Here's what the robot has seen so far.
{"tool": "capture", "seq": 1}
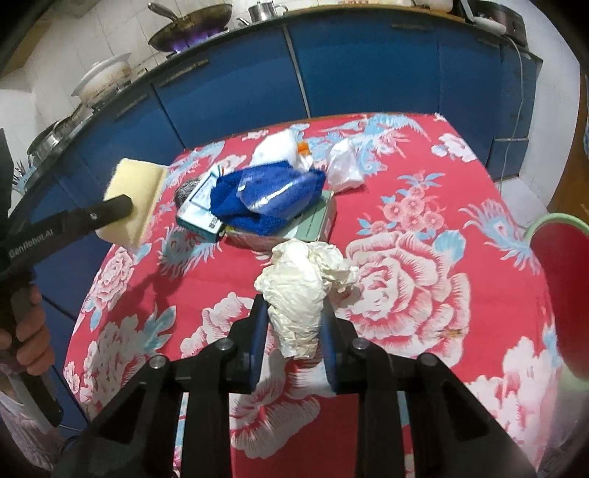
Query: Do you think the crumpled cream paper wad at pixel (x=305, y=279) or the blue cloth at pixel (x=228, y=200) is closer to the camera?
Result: the crumpled cream paper wad
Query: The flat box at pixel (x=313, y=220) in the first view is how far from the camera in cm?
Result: ~17.2 centimetres
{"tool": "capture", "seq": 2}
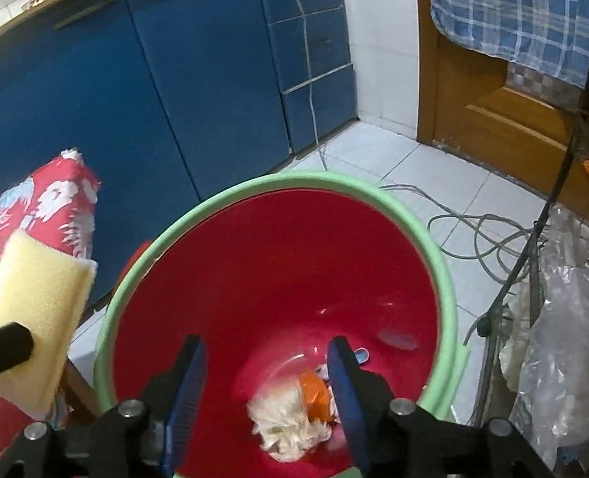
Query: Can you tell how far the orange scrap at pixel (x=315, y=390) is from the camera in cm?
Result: ~34.8 centimetres
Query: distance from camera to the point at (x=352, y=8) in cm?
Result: ~100.4 centimetres
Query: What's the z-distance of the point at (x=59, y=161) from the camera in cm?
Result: ~35.5 centimetres
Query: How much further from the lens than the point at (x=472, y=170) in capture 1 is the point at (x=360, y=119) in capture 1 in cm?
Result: ~13.0 centimetres
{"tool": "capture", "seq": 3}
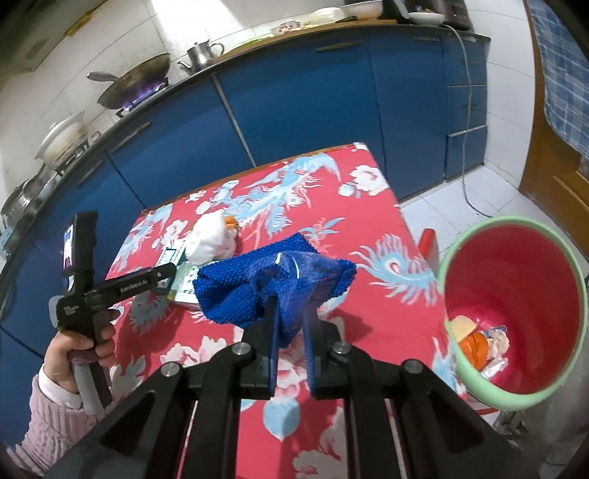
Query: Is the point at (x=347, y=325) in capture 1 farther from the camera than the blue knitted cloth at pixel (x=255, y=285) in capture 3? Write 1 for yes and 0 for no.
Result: 0
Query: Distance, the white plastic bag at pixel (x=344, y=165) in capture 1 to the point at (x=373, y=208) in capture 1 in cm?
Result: ~5.2 centimetres
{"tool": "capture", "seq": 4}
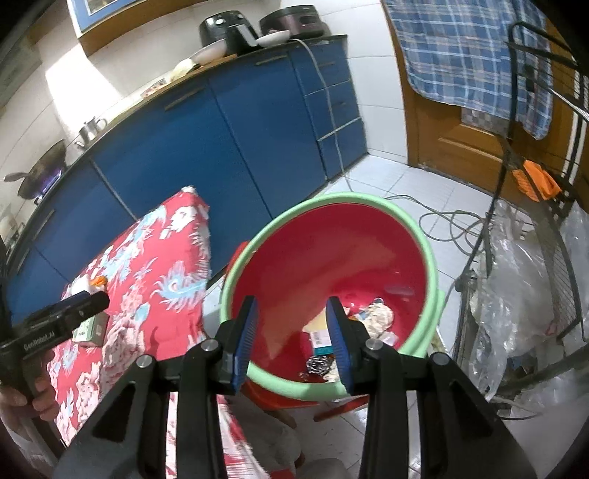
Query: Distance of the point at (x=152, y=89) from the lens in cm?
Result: ~64.4 centimetres
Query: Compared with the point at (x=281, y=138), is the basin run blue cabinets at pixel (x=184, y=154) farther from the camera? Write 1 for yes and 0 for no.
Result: 0
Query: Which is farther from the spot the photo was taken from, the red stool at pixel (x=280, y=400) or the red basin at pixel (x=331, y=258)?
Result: the red basin
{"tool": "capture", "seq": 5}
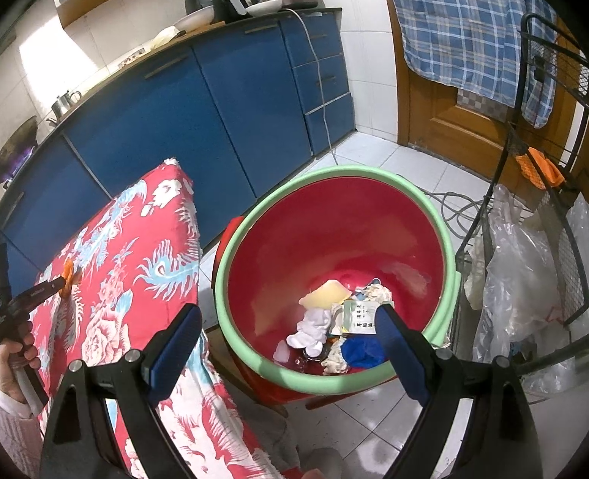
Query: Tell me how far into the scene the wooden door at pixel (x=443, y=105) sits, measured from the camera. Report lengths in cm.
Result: ~77.5 centimetres
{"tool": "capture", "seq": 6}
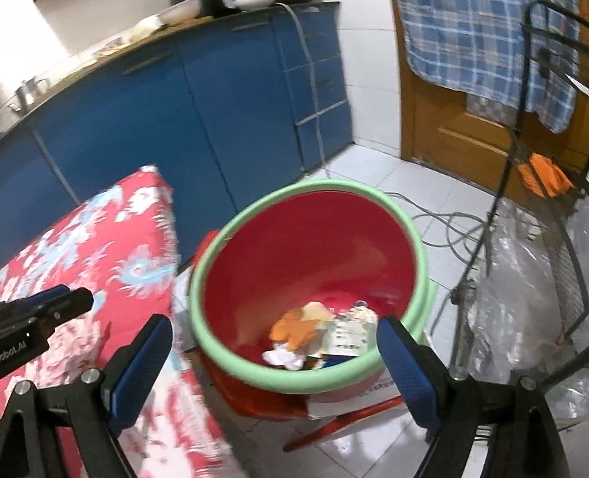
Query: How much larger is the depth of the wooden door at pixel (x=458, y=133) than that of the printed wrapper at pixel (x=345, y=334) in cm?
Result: ~57.8 centimetres
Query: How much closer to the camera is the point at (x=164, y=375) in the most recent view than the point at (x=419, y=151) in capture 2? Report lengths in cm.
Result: 99.2 centimetres
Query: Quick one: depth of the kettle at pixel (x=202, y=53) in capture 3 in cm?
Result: ~67.4 centimetres
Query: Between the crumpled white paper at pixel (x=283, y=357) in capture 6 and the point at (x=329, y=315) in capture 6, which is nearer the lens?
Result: the crumpled white paper at pixel (x=283, y=357) in capture 6
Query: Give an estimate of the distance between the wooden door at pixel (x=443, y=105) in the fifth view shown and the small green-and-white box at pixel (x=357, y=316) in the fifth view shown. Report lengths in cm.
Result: ~104.3 centimetres
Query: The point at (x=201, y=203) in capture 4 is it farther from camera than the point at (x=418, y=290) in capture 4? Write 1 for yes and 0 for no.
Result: 1
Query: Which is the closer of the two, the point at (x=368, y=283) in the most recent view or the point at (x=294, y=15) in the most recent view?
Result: the point at (x=368, y=283) in the most recent view
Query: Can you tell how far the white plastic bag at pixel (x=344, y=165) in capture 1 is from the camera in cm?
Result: ~21.0 centimetres
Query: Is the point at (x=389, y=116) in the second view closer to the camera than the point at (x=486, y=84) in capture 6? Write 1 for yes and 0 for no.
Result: 0
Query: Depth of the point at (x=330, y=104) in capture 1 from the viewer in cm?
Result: ~55.1 centimetres
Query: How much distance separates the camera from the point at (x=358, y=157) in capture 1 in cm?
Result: ~25.6 centimetres
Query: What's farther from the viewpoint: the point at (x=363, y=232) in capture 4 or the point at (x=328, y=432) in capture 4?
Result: the point at (x=328, y=432) in capture 4
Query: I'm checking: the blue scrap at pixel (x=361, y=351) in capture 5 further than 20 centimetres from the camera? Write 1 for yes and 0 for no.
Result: 1
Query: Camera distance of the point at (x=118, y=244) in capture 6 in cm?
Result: ~30.2 centimetres
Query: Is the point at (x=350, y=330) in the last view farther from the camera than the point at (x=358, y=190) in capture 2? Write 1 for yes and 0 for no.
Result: 1
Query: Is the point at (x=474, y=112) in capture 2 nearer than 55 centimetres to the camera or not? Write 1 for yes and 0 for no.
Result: 0
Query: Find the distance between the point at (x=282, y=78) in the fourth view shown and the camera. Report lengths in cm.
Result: ~74.7 centimetres
